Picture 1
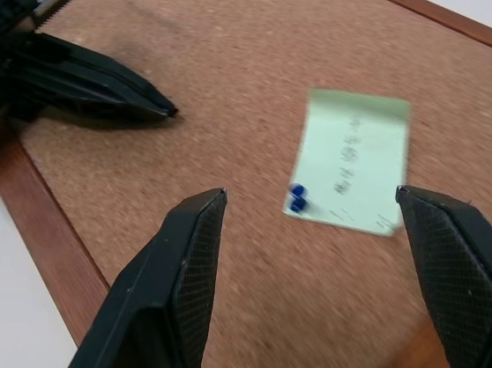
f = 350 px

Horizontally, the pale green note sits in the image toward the right.
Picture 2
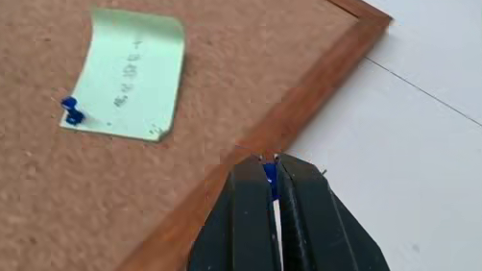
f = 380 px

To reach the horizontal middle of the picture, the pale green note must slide right.
